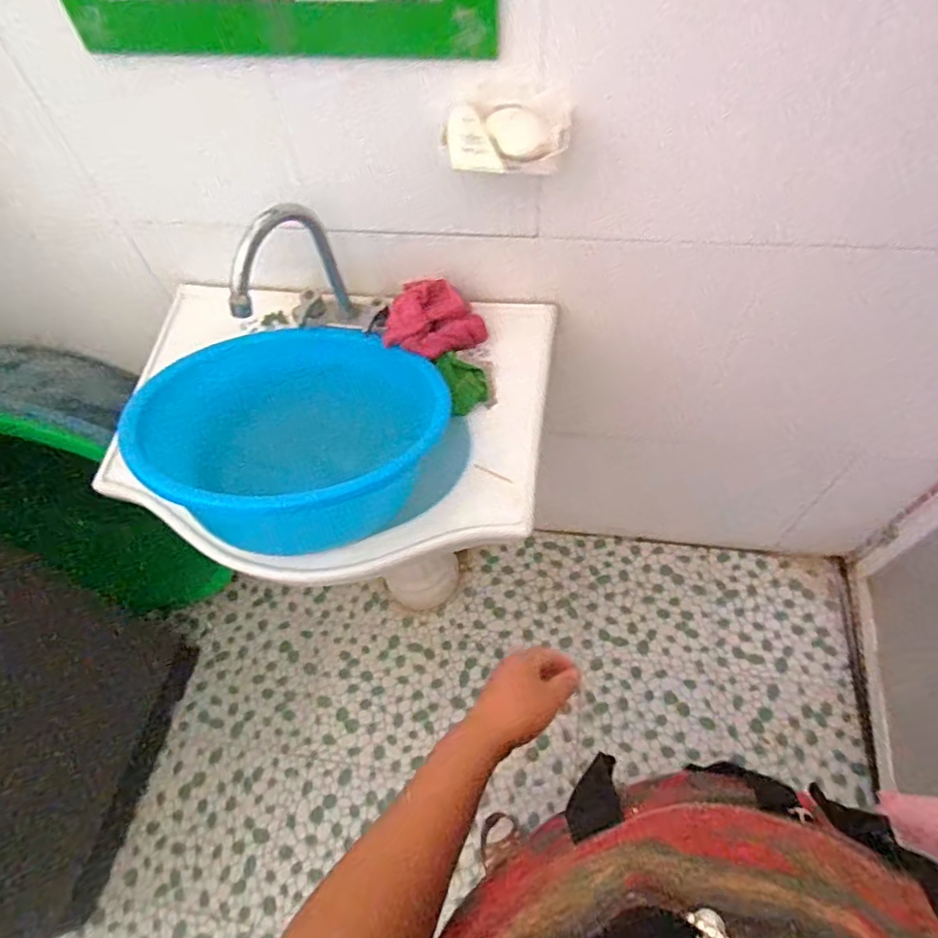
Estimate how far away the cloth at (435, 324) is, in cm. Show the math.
Endpoints: (381, 334), (488, 334)
Physical size ≈ 14.8 cm
Apparent size = 488 - 381 = 107 px
Focal length ≈ 590 px
Depth = focal length · physical size / apparent size = 590 · 14.8 / 107 = 81.6 cm
